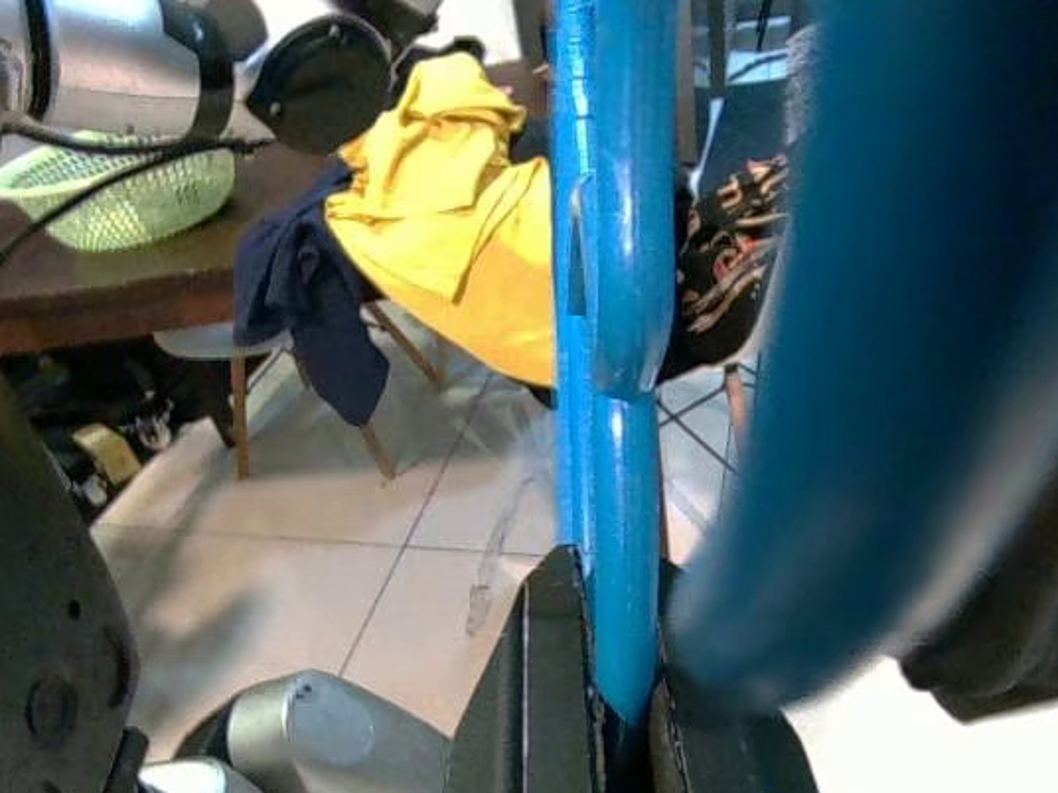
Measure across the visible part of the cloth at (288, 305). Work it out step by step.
Actual span ≈ 14.3 cm
Edges: (235, 316), (364, 290)
Span in the image = √((364 − 235)² + (316 − 290)²) = 132 px
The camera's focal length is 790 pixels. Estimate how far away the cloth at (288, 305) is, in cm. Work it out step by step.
Distance from the camera = focal length × actual span ÷ span in the image = 790 × 14.3 ÷ 132 = 85.6 cm
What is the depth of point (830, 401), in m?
0.06
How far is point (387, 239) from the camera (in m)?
0.83
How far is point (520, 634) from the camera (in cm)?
8.1
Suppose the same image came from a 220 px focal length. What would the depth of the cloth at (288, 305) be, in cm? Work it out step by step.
Distance from the camera = focal length × actual span ÷ span in the image = 220 × 14.3 ÷ 132 = 23.8 cm
